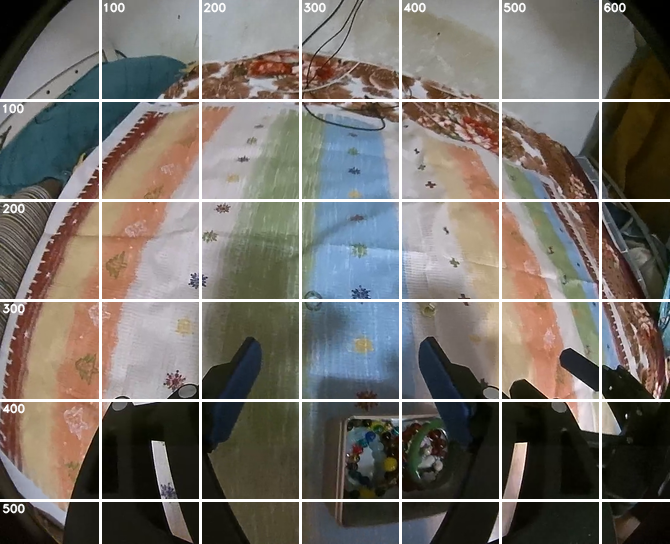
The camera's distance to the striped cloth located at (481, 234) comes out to 38.8 centimetres.
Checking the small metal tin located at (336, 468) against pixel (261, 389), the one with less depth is the small metal tin located at (336, 468).
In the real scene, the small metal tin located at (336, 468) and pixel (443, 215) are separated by 37.5 centimetres, point to point.
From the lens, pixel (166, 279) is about 24.7 centimetres away.
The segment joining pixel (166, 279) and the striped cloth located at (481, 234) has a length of 46.7 centimetres.
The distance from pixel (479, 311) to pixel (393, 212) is 18.5 centimetres.
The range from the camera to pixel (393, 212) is 36.3 centimetres.
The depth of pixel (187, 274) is 25.8 centimetres.
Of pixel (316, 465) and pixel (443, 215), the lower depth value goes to pixel (316, 465).
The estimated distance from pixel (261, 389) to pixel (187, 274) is 15.4 centimetres.
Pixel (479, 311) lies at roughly 30.5 centimetres from the camera.
